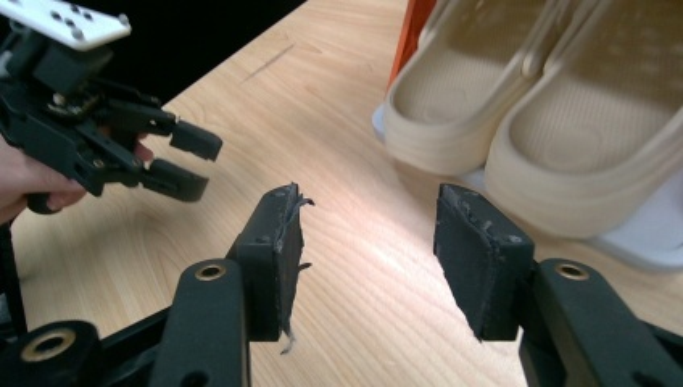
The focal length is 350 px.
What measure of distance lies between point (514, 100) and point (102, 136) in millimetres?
277

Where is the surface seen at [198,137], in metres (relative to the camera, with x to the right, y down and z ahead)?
(-0.121, -0.047, 0.297)

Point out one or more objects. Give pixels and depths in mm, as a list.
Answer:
- beige slippers (516,113): 213 mm

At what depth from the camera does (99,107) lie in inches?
10.17

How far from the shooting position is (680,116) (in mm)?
177

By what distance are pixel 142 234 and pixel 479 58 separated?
13.17 inches

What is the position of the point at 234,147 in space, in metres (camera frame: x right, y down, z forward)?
(-0.113, -0.048, 0.371)

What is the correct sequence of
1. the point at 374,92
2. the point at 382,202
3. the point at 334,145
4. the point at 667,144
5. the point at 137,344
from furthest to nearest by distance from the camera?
the point at 374,92 > the point at 334,145 > the point at 382,202 > the point at 667,144 > the point at 137,344

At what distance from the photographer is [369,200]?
0.932 feet

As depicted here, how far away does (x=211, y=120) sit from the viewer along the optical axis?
0.411 m

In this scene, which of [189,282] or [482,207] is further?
[482,207]

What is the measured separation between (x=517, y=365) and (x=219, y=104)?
15.54 inches

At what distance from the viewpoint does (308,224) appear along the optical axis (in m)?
0.287

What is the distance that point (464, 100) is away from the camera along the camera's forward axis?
0.259m

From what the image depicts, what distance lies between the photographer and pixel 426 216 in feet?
0.859

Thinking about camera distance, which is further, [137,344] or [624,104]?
[624,104]

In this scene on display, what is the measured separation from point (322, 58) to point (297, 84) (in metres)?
0.049

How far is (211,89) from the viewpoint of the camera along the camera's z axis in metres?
0.451
